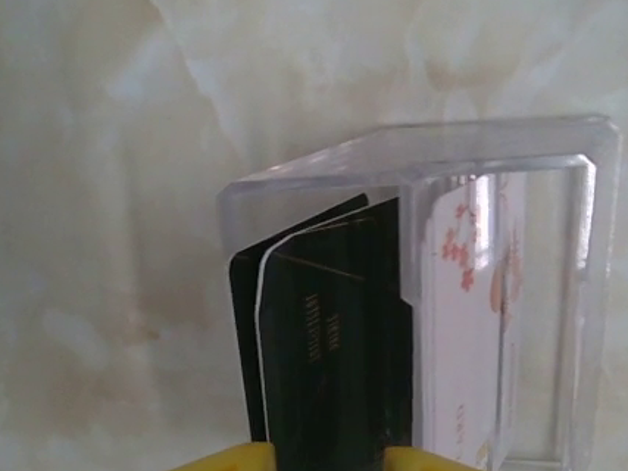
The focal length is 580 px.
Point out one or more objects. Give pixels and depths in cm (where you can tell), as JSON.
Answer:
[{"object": "clear box", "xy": [556, 287]}, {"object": "dark credit card", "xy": [336, 346], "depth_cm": 11.2}]

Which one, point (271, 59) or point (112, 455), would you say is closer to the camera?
point (271, 59)

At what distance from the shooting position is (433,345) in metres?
0.11

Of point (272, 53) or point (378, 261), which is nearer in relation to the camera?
point (378, 261)

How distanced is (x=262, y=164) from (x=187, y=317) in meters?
0.06

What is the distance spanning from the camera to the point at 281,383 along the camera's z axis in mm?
99

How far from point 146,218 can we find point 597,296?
132 millimetres

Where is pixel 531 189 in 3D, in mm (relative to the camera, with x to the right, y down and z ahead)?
(58, -12, 152)

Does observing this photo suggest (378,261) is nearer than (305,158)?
Yes

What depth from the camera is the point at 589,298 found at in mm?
158

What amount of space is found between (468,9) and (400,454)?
109 mm

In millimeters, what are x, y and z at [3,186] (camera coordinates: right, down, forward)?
(-96, -15, 181)

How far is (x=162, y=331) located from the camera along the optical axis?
0.19 m

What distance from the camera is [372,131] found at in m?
0.16

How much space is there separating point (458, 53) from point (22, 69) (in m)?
0.12

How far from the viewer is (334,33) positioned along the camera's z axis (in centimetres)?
15.0

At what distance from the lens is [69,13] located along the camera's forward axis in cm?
16.2

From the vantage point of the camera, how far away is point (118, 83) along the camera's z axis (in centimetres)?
16.5
